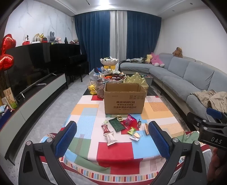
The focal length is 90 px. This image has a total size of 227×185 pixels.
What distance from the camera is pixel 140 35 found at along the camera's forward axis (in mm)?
2323

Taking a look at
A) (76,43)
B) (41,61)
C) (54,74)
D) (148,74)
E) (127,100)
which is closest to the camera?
(127,100)

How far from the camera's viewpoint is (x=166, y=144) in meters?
0.061

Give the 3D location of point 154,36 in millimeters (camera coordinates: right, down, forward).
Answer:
(1480, -2126, 2257)

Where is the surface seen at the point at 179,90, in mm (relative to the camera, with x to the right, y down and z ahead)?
(905, -85, 919)

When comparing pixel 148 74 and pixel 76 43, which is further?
pixel 76 43

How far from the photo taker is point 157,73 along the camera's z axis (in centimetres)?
159.8

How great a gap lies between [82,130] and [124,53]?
9.307 feet

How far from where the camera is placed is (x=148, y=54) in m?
2.600

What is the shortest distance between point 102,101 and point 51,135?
1.431ft

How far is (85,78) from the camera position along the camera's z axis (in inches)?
98.81

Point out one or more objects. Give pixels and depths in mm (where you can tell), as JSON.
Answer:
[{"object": "dark green packet", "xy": [116, 125], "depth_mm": 443}, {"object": "red-and-white bar", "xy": [105, 128], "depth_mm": 409}, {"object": "pink packet", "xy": [128, 120], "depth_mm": 438}, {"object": "open cardboard box", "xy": [124, 99], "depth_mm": 471}, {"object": "grey sofa", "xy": [184, 79]}, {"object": "TV cabinet", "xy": [35, 93]}]

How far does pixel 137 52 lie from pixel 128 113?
2742mm

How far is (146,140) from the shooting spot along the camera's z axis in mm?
358

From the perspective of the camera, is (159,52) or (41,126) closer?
(41,126)

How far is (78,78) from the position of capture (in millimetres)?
2592

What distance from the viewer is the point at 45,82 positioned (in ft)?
4.092

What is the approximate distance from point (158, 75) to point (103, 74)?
3.960 feet
